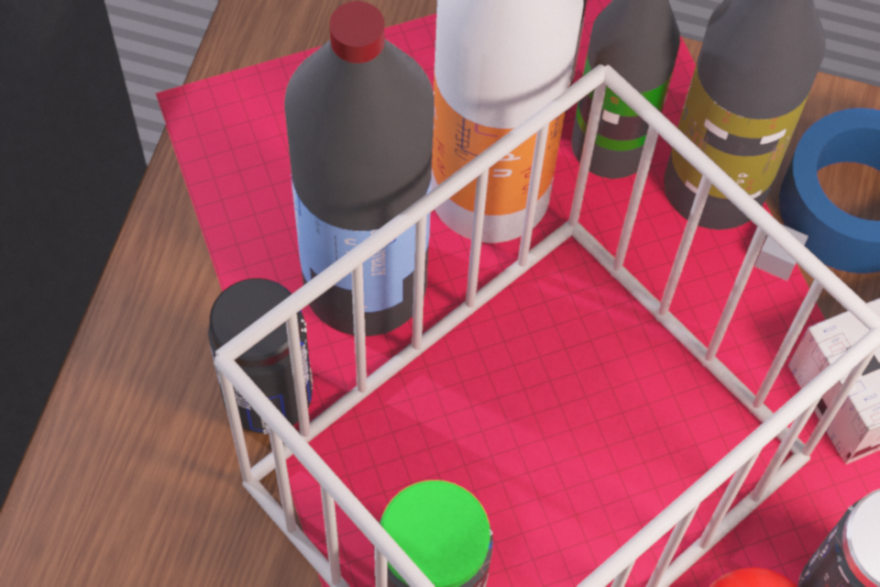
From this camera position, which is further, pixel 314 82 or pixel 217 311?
pixel 217 311

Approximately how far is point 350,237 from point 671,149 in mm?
283

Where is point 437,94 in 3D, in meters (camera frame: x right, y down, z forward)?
(-0.001, -0.129, 1.085)

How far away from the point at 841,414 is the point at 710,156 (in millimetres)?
193

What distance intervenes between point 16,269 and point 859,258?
72.3 cm

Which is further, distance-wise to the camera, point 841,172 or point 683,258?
point 841,172

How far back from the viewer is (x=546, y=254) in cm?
119.5

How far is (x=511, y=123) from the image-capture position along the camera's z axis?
1.059m

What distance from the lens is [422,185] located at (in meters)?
1.021

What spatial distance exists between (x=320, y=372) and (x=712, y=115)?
318 millimetres

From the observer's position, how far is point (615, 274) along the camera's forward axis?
118.5cm

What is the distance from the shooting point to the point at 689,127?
113.4 centimetres

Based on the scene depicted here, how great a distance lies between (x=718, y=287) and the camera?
1192 millimetres

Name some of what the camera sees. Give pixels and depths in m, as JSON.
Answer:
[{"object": "bottle", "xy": [359, 164], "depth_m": 0.958}]

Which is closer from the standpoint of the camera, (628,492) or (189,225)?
(628,492)

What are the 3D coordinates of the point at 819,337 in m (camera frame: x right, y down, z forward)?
(0.250, 0.029, 1.106)

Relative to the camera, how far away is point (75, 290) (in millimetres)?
1639

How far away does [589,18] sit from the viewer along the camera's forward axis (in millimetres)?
1291
